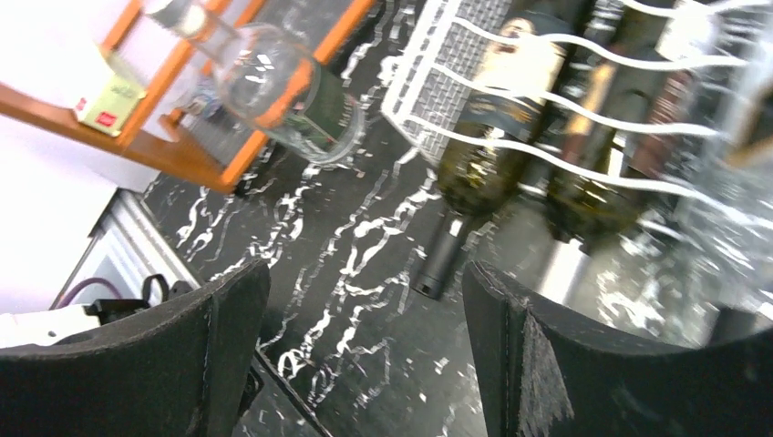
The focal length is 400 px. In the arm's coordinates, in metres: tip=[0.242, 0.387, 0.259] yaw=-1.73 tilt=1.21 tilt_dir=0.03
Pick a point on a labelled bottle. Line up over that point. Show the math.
Labelled bottle: pixel (285, 96)
Going straight down, the gripper lands at: (492, 309)
Error right in the picture ≈ -0.142 m
Error up in the picture ≈ 0.185 m
Picture right, in the arm's axes = (cos(yaw), sin(yaw)) = (cos(-1.73), sin(-1.73)) = (-0.159, -0.987)
Picture up, in the arm's axes = (-sin(yaw), cos(yaw)) = (0.987, -0.159)
Move = error right × picture right + error up × picture up = -0.142 × (-0.159, -0.987) + 0.185 × (0.987, -0.159) = (0.205, 0.111) m
New position = tip + move = (0.242, 0.387) + (0.205, 0.111) = (0.447, 0.498) m
Length of the move = √(0.205² + 0.111²) = 0.233 m
Lined up to begin with (within 0.02 m)? 0.233 ≥ 0.02, so no
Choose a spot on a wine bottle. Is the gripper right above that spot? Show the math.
Wine bottle: pixel (521, 67)
Going straight down, the gripper lands at: (492, 309)
Error right in the picture ≈ 0.055 m
Error up in the picture ≈ 0.178 m
Picture right, in the arm's axes = (cos(yaw), sin(yaw)) = (cos(-1.73), sin(-1.73)) = (-0.159, -0.987)
Picture up, in the arm's axes = (-sin(yaw), cos(yaw)) = (0.987, -0.159)
Move = error right × picture right + error up × picture up = 0.055 × (-0.159, -0.987) + 0.178 × (0.987, -0.159) = (0.167, -0.083) m
New position = tip + move = (0.242, 0.387) + (0.167, -0.083) = (0.409, 0.304) m
Length of the move = √(0.167² + (-0.083)²) = 0.186 m
Lined up (within 0.02 m)? 0.186 ≥ 0.02, so no
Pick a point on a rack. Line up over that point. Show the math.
Rack: pixel (180, 158)
Going straight down, the gripper lands at: (492, 309)
Error right in the picture ≈ -0.334 m
Error up in the picture ≈ 0.184 m
Picture right, in the arm's axes = (cos(yaw), sin(yaw)) = (cos(-1.73), sin(-1.73)) = (-0.159, -0.987)
Picture up, in the arm's axes = (-sin(yaw), cos(yaw)) = (0.987, -0.159)
Move = error right × picture right + error up × picture up = -0.334 × (-0.159, -0.987) + 0.184 × (0.987, -0.159) = (0.235, 0.300) m
New position = tip + move = (0.242, 0.387) + (0.235, 0.300) = (0.477, 0.687) m
Length of the move = √(0.235² + 0.300²) = 0.381 m
Lined up to begin with (within 0.02 m)? 0.381 ≥ 0.02, so no
